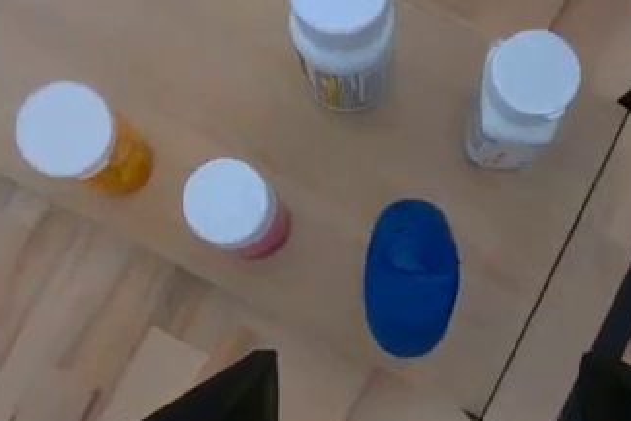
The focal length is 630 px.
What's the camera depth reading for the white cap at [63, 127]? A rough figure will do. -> Around 11 inches.
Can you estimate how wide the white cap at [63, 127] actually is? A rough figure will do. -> Around 2 inches.
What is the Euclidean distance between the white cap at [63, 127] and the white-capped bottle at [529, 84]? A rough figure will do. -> Around 8 inches.
